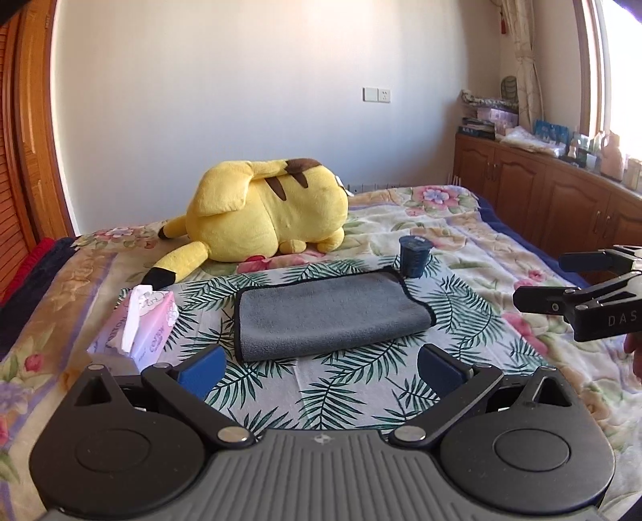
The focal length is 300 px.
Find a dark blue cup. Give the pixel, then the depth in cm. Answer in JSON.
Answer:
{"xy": [414, 256], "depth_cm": 52.7}

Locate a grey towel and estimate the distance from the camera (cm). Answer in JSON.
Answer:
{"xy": [329, 314], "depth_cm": 43.8}

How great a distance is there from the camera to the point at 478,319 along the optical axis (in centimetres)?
44.1

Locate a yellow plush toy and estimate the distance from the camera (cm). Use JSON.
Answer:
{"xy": [269, 208], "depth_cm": 62.8}

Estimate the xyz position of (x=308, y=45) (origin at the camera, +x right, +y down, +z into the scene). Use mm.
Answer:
(-80, -1213, 1206)

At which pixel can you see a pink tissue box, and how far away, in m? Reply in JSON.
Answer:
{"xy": [137, 324], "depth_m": 0.333}

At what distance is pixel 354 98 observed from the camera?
1416mm

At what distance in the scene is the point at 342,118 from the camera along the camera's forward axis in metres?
1.465

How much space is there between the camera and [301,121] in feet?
4.685

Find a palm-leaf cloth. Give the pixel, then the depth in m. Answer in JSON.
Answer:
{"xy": [345, 384], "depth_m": 0.341}

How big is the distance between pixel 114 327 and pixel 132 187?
1.408 metres

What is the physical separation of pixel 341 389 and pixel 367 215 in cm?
63.7

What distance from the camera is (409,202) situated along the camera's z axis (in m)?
0.943

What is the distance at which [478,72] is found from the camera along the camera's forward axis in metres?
1.413

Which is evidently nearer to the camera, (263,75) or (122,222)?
(263,75)

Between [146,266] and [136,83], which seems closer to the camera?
[146,266]

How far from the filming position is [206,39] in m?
1.058

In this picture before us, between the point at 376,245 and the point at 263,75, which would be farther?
the point at 263,75

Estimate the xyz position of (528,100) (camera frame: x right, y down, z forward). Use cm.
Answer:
(117.1, -101.7, 117.9)

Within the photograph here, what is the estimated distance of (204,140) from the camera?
1.352 metres

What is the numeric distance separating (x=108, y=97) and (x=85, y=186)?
0.530 meters

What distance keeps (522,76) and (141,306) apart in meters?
2.008
